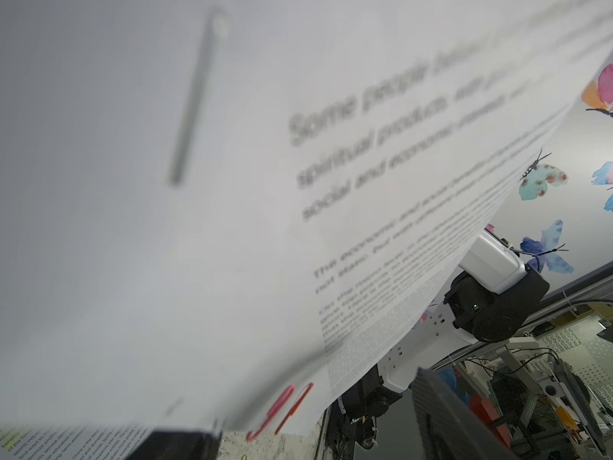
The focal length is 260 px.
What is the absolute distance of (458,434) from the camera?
6.2cm

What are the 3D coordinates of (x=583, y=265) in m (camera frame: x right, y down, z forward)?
(0.694, 0.083, 0.615)

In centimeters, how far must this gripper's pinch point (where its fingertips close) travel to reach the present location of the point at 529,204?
76.9

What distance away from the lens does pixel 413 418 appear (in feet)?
2.444

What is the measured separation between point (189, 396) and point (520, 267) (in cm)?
38.5

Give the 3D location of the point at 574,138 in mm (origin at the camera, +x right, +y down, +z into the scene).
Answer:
(601, -193, 558)

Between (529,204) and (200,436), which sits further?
(529,204)

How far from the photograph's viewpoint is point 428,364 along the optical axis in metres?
0.435

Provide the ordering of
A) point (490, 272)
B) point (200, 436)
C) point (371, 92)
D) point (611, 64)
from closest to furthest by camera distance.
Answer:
point (371, 92)
point (200, 436)
point (490, 272)
point (611, 64)

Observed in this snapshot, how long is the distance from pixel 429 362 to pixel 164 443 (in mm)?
469

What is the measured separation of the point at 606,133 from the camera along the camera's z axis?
0.537 metres

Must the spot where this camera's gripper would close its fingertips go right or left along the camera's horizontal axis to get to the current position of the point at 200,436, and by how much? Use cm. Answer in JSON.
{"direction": "left", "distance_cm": 3.9}

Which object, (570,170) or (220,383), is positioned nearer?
(220,383)

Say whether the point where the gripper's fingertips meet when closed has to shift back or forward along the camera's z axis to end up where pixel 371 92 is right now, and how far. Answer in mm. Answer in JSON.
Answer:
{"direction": "back", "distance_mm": 54}

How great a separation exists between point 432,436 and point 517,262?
330mm

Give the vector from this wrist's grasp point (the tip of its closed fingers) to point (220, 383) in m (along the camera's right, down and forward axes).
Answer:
(-0.033, -0.003, -0.006)

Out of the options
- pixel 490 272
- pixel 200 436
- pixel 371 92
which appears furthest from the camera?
pixel 490 272

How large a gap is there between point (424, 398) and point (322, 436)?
541 mm

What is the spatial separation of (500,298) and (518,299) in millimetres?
19

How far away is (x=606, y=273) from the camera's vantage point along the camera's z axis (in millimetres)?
594

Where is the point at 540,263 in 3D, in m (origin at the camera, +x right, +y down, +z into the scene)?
(0.607, 0.082, 0.643)

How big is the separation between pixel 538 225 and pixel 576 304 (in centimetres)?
20.5

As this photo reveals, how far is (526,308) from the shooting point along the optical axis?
1.062ft

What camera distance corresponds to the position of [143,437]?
6.4 cm

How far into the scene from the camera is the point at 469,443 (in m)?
0.058

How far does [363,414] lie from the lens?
1.750ft
